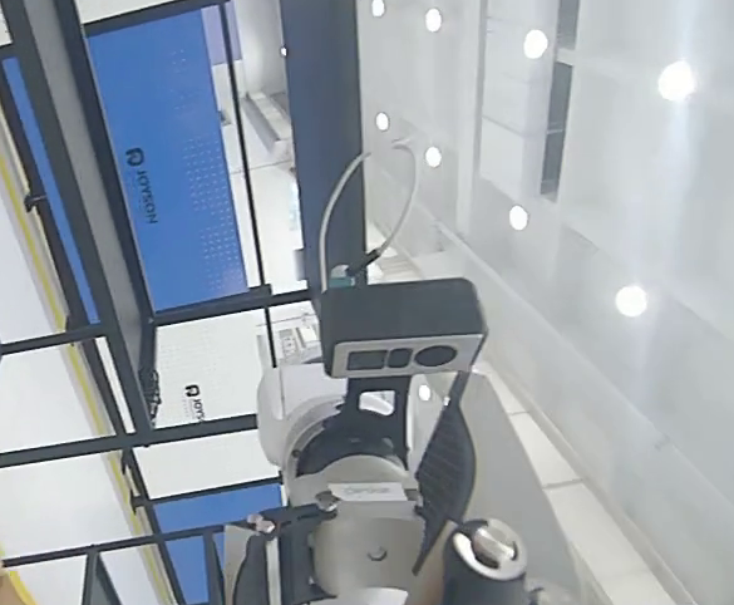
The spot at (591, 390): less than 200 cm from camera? No.
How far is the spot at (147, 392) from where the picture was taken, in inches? 35.2
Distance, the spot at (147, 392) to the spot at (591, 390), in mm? 5501
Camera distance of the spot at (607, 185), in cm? 527.8
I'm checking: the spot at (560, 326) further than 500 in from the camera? No.
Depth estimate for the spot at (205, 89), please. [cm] 278.1
